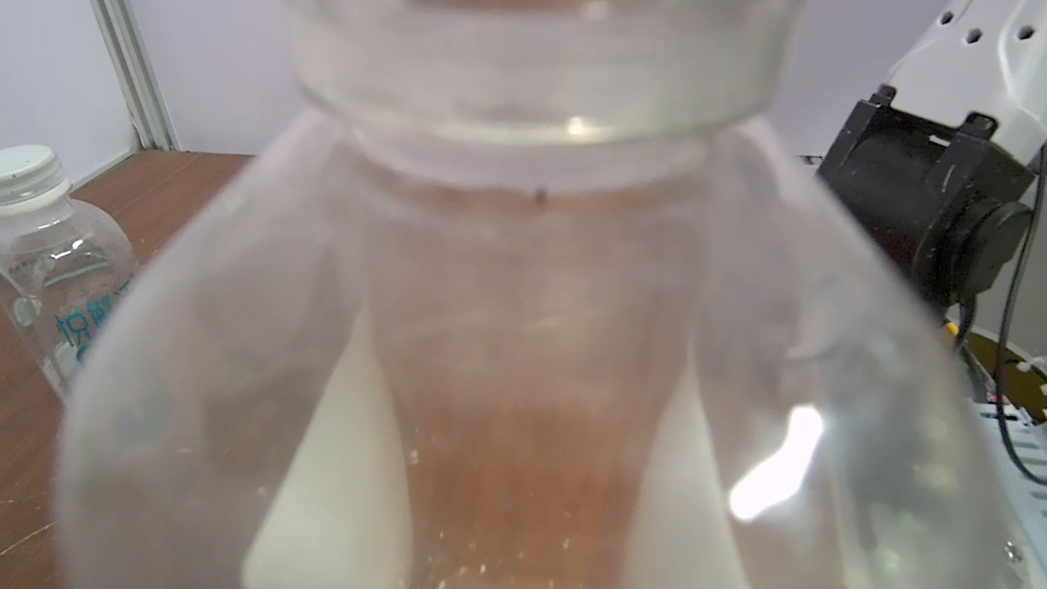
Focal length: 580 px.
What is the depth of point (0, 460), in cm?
34.2
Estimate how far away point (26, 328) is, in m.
0.294
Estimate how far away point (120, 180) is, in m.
0.643
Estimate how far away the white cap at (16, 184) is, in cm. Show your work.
Actual size ≈ 3.0 cm
Edges: (6, 149), (24, 212)
Size in pixels = √((24 − 6)² + (212 − 149)²) = 66 px
Distance = focal length × actual size / size in pixels = 580 × 3.0 / 66 = 26.4 cm
